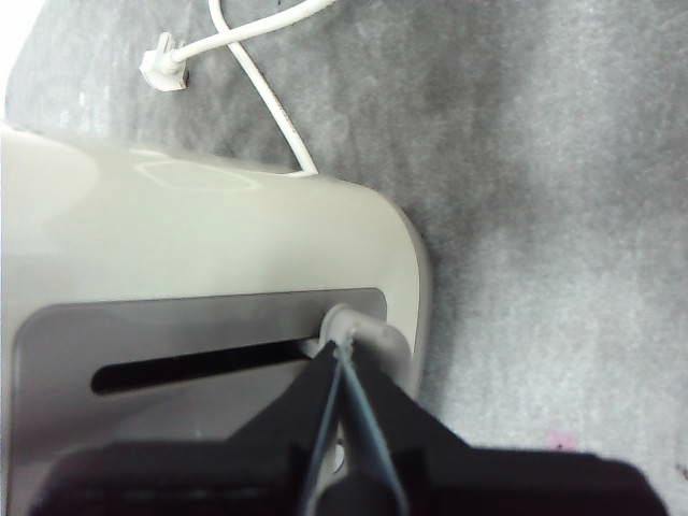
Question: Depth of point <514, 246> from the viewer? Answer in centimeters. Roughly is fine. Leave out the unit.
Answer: 18

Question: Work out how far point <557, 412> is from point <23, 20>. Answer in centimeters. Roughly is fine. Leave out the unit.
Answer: 77

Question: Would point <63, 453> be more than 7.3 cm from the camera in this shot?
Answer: yep

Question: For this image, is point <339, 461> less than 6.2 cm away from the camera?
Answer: nope

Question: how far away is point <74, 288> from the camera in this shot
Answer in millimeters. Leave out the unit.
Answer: 105

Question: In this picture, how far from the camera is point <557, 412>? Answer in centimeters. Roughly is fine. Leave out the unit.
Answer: 17

